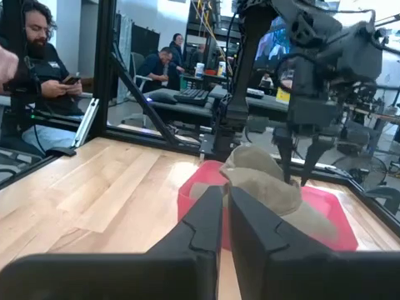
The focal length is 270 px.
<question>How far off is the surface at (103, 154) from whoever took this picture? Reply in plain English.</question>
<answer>From the viewpoint of this photo, the surface at (103, 154) is 26.4 in away.</answer>
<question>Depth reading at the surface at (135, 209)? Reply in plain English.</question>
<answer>From the lens, the surface at (135, 209) is about 18.1 in away.</answer>
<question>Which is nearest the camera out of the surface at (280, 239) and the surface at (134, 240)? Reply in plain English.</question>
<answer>Of the surface at (280, 239) and the surface at (134, 240), the lower depth value goes to the surface at (280, 239).</answer>
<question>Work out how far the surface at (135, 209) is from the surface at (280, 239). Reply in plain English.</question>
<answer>As the crow flies, the surface at (135, 209) to the surface at (280, 239) is 16.7 in.</answer>
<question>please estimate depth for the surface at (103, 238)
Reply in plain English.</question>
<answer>In this image, the depth of the surface at (103, 238) is roughly 14.7 in.</answer>
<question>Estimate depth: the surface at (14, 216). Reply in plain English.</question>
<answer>The surface at (14, 216) lies at roughly 15.0 in from the camera.</answer>
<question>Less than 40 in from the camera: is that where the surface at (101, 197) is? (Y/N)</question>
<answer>Y</answer>
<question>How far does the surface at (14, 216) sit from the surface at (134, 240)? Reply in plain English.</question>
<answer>The vector from the surface at (134, 240) to the surface at (14, 216) has a length of 6.9 in.</answer>
